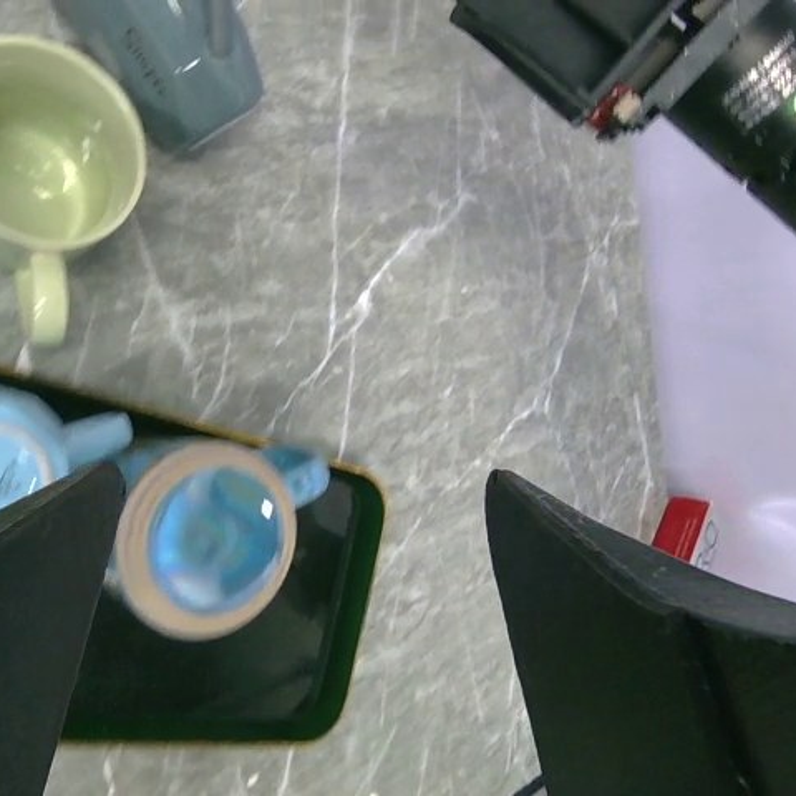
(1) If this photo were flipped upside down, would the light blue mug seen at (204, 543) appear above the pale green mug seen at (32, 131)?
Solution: Yes.
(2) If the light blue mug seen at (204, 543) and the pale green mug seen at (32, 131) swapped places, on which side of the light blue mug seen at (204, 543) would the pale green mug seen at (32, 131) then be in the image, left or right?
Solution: Right.
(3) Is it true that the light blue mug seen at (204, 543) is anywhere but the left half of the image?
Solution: No.
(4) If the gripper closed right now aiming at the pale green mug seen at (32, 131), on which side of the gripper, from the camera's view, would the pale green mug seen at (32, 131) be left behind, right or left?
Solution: Left.
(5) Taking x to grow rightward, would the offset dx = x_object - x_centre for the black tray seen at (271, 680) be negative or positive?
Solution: Negative.
